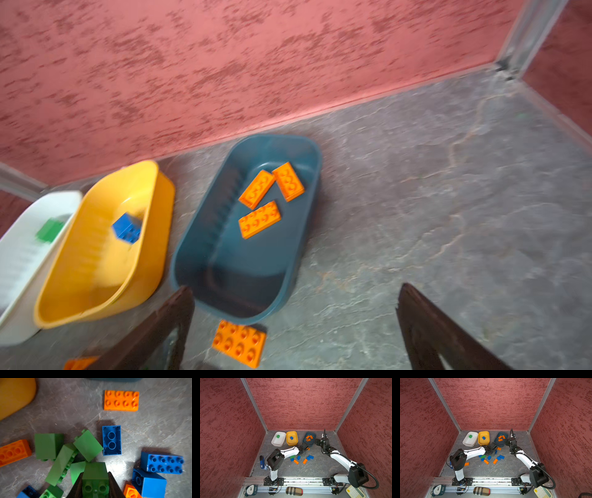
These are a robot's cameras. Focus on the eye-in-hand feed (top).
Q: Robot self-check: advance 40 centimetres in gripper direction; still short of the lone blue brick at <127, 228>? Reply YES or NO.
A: NO
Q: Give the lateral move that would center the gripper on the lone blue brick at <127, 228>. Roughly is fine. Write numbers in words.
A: twenty-nine centimetres left
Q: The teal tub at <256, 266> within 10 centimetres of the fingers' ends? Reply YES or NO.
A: NO
